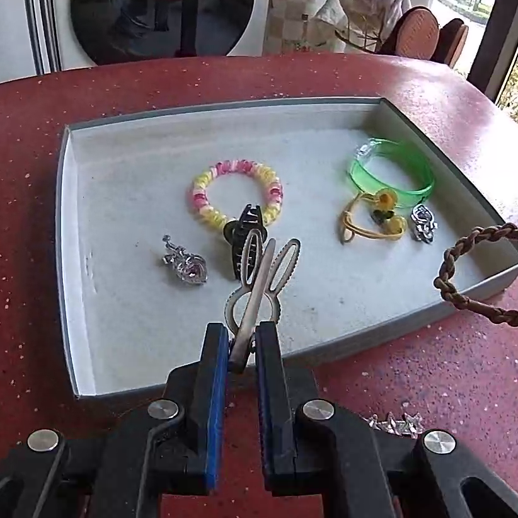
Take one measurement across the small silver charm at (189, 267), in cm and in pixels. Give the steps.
Physical span ~ 2.9 cm
Edge pixels: (166, 252), (207, 279)
Span in the image = sqrt((207 - 166)**2 + (279 - 252)**2) = 49 px
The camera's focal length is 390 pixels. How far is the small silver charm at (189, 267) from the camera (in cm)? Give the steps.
Distance = focal length * physical span / span in the image = 390 * 2.9 / 49 = 23.1 cm
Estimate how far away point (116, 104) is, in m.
0.358
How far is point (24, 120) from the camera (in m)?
0.332
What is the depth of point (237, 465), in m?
0.159
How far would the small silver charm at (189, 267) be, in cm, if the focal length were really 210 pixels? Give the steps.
Distance = focal length * physical span / span in the image = 210 * 2.9 / 49 = 12.4 cm
